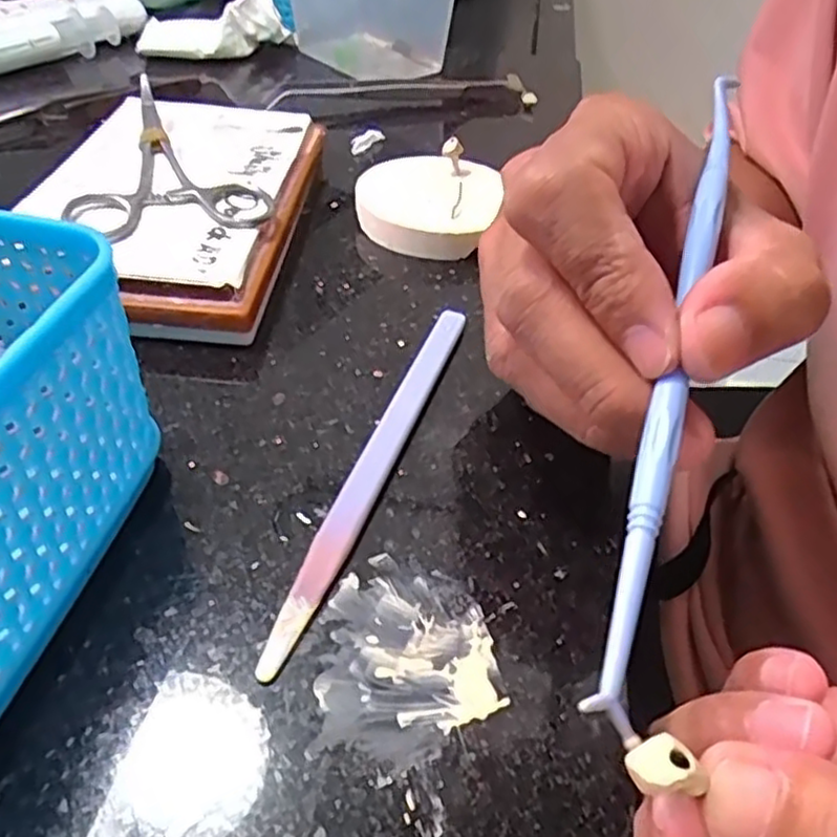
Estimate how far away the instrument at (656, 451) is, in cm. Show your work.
Opposite edges: (719, 75), (614, 726)
Actual span ≈ 13.8 cm
Span in pixels = √((719 - 614)² + (726 - 75)²) = 659 px
Focal length ≈ 720 px
Distance = focal length · actual span / span in pixels = 720 · 13.8 / 659 = 15.1 cm
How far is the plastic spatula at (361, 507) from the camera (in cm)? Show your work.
Opposite edges: (453, 311), (262, 685)
Actual span ≈ 11.8 cm
Span in pixels = √((453 - 262)² + (685 - 311)²) = 420 px
Distance = focal length · actual span / span in pixels = 720 · 11.8 / 420 = 20.2 cm
